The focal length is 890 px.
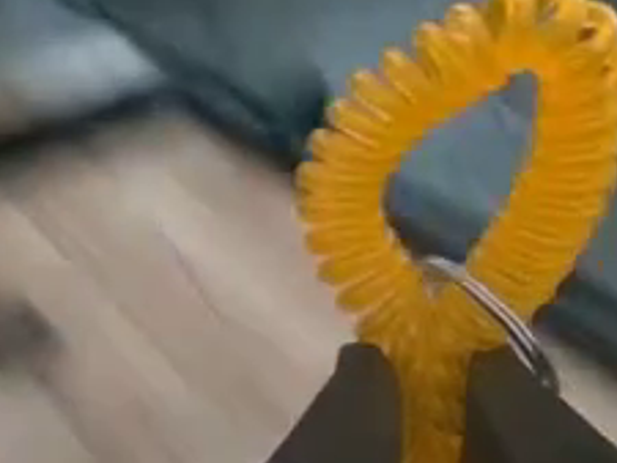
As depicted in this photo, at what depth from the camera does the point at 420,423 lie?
93 millimetres

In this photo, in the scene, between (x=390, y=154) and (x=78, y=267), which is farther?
(x=78, y=267)

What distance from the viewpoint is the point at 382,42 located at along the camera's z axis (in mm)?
2943

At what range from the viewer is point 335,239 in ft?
0.353

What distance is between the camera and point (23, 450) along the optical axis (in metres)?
0.465

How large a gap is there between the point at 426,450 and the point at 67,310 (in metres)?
0.494

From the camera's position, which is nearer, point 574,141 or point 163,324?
point 574,141

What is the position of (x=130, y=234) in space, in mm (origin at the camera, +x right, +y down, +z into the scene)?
(-126, 2, 631)

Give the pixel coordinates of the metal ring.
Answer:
(503,313)

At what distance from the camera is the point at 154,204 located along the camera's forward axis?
662mm

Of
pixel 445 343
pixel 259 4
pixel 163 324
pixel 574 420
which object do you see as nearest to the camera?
pixel 574 420

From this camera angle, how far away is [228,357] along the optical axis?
0.522 m

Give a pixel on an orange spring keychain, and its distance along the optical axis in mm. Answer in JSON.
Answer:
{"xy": [473, 146], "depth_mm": 2405}

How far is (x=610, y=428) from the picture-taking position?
47.6cm

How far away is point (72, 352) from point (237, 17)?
8.984 feet

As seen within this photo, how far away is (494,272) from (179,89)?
70.3 cm

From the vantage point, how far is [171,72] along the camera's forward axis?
0.811 m

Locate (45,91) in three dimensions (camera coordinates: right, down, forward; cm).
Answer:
(-23.1, -12.3, 78.5)

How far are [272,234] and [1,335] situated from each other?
7.68 inches
